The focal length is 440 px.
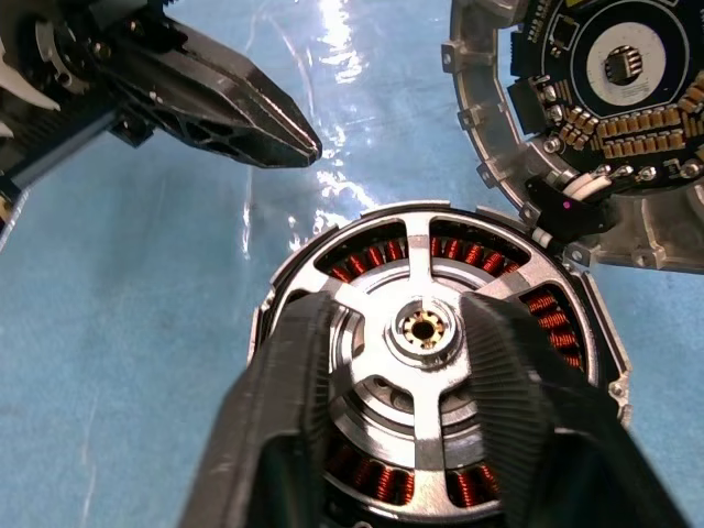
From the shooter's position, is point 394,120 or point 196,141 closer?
point 196,141

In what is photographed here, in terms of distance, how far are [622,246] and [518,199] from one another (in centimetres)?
2.8

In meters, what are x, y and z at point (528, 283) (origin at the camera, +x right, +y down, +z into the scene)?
(0.044, 0.004, 0.102)

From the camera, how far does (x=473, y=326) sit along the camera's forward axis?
86 millimetres

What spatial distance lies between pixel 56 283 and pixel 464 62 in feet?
0.590

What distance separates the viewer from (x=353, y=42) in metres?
0.251

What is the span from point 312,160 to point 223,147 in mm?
33

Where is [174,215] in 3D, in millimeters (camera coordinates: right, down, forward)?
(-76, -22, 193)

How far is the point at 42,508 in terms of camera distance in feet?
0.433

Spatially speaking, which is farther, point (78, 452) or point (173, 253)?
point (173, 253)

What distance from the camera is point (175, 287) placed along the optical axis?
0.171 meters

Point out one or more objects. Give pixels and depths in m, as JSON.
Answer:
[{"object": "spoked rotor", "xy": [424, 331], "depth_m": 0.098}]

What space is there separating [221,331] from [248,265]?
0.095ft

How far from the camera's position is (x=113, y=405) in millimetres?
147

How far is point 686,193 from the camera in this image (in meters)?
0.086

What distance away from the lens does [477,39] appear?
0.354 feet

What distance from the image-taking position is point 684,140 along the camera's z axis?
0.282 ft

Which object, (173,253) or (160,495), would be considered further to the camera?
(173,253)
